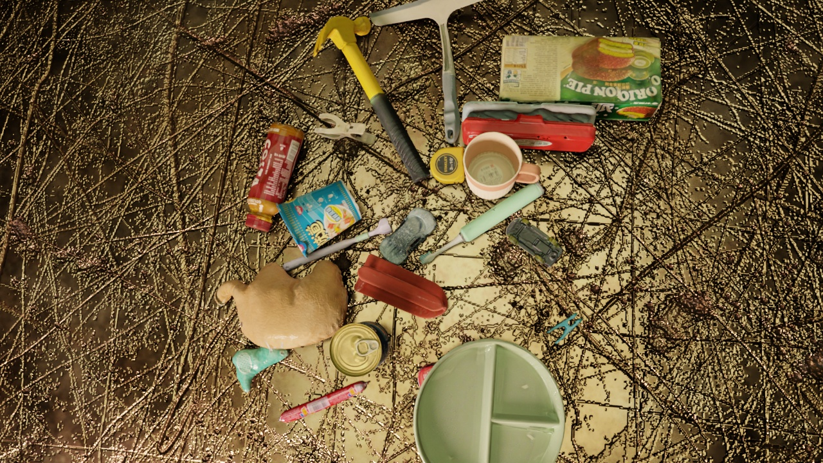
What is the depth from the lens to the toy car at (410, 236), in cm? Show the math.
Edge pixels: (430, 212), (385, 259)
Physical size across the line of sight: about 10.3 cm
Size in the image = sqrt((430 - 385)^2 + (259 - 212)^2) = 65 px
Focal length: about 590 px
Depth = focal length * physical size / size in the image = 590 * 10.3 / 65 = 93.5 cm
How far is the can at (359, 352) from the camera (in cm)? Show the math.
Edge pixels: (329, 349), (388, 349)
Physical size across the line of sight: about 8.8 cm
Size in the image = 388 - 329 = 59 px
Depth = focal length * physical size / size in the image = 590 * 8.8 / 59 = 88.0 cm
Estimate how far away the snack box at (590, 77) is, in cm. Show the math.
Edge pixels: (501, 75), (661, 79)
Physical size across the line of sight: about 25.0 cm
Size in the image = sqrt((661 - 501)^2 + (79 - 75)^2) = 160 px
Depth = focal length * physical size / size in the image = 590 * 25.0 / 160 = 92.2 cm
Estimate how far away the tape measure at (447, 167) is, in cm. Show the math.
Edge pixels: (447, 147), (447, 184)
Physical size across the line of sight: about 5.9 cm
Size in the image = 184 - 147 = 37 px
Depth = focal length * physical size / size in the image = 590 * 5.9 / 37 = 94.1 cm
